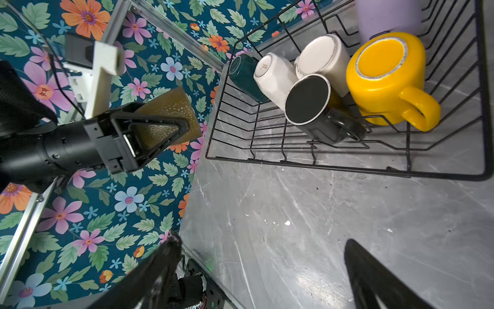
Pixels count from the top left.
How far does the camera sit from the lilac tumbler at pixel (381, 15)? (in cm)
about 25.2cm
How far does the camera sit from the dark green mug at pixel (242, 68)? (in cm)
about 41.0cm
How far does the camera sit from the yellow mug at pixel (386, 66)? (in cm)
about 19.7cm
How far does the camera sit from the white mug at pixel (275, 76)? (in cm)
about 32.6cm
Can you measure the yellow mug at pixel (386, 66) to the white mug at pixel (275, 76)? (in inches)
about 6.9in
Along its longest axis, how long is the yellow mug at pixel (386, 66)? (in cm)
about 11.3cm
